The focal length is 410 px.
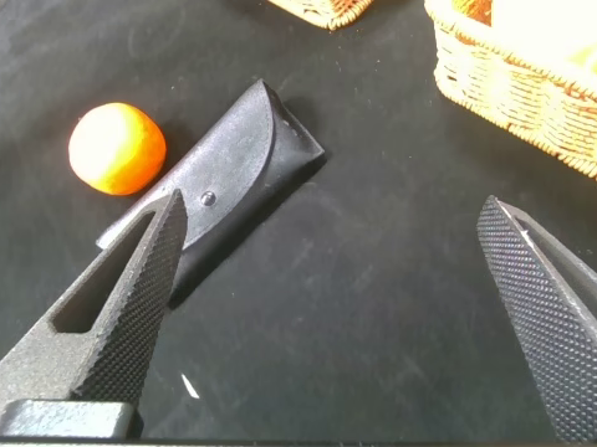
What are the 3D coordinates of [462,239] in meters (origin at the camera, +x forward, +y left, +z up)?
(0.231, -0.094, -0.009)

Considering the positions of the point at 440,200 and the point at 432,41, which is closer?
the point at 440,200

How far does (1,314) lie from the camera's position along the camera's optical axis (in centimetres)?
36.2

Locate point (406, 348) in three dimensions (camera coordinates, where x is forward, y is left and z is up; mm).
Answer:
(221, -59, -69)

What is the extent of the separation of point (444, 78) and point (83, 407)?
26.9 cm

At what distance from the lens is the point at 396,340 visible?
225 millimetres

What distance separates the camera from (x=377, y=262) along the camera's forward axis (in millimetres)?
245

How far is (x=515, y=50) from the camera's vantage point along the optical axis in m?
0.19

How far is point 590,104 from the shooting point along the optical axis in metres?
0.18

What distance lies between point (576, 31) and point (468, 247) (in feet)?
0.39

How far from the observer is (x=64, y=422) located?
0.206 feet

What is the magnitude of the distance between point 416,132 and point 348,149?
1.82 inches

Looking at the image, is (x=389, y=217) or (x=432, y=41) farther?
(x=432, y=41)

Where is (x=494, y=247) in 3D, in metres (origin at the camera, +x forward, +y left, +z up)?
(0.119, -0.058, -0.007)

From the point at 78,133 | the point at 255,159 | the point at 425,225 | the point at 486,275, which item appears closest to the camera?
the point at 486,275

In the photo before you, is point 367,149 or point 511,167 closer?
point 511,167

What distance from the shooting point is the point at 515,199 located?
22.7cm

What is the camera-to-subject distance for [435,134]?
0.26 meters

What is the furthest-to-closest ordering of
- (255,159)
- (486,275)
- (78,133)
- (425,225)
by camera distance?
1. (78,133)
2. (255,159)
3. (425,225)
4. (486,275)

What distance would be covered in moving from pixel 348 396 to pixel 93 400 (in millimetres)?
176

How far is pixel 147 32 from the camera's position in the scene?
43.1 centimetres

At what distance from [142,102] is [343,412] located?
0.33 m

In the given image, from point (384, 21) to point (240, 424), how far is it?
30.3 centimetres
